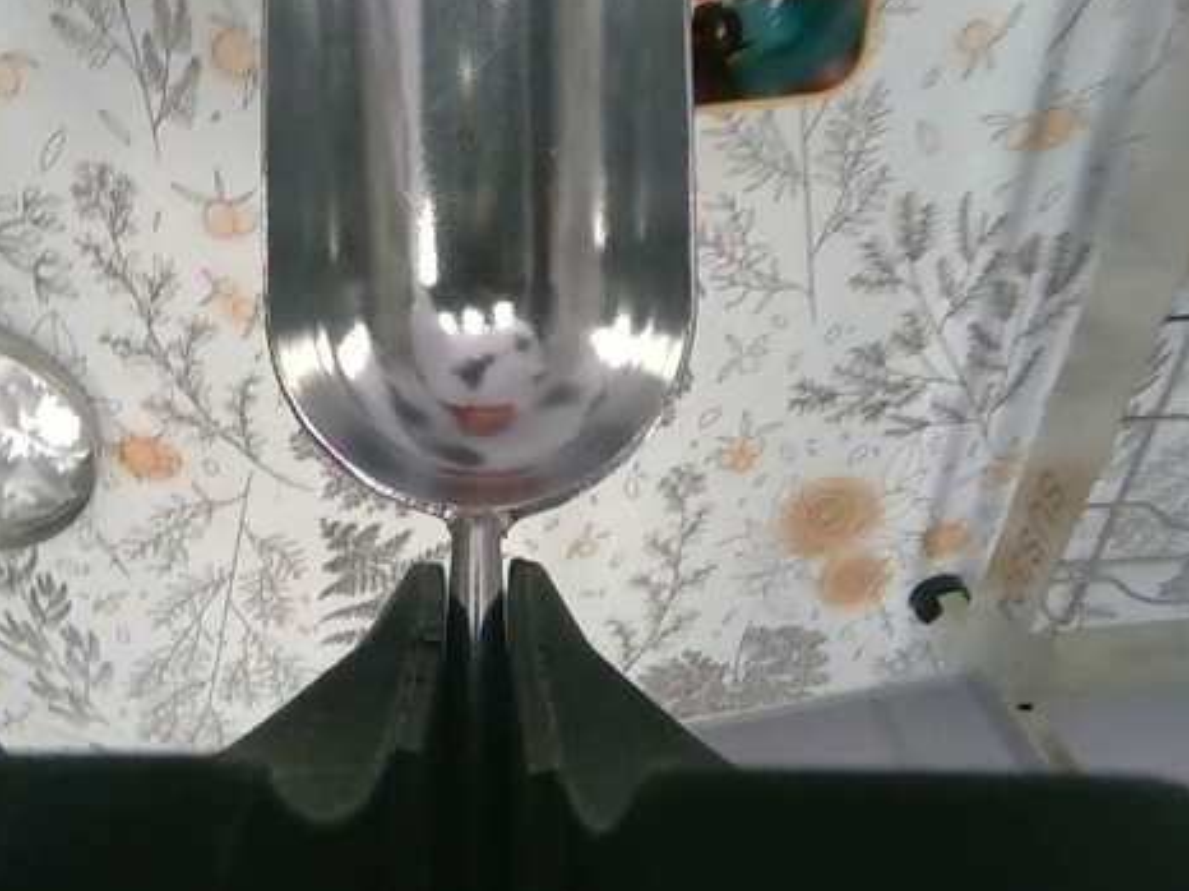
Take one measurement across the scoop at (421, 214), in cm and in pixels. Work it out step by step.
Real span ≈ 5.4 cm
Opposite edges: (265, 216), (689, 211)
Span in pixels = sqrt((689 - 265)^2 + (216 - 211)^2) = 424 px
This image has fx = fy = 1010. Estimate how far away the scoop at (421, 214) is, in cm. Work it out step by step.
Depth = focal length * real span / span in pixels = 1010 * 5.4 / 424 = 12.9 cm
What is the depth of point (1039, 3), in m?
0.27
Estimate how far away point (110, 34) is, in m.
0.25
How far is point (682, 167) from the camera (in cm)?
12.7
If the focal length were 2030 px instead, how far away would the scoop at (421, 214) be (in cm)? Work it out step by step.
Depth = focal length * real span / span in pixels = 2030 * 5.4 / 424 = 25.9 cm
